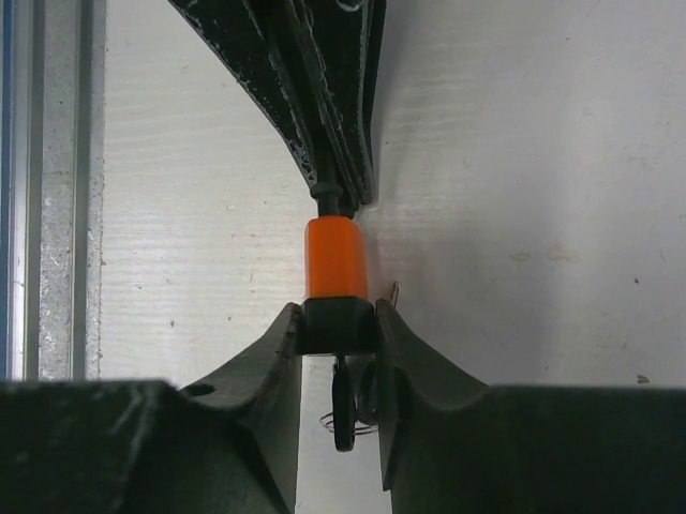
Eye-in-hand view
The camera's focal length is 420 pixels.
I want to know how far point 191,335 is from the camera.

19.0 cm.

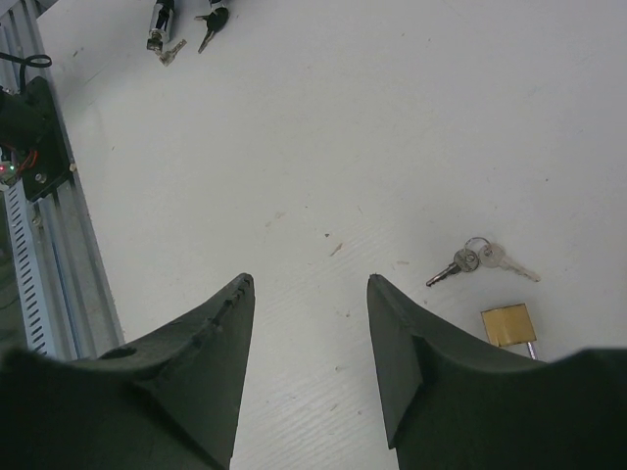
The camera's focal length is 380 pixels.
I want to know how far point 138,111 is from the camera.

46.7 cm.

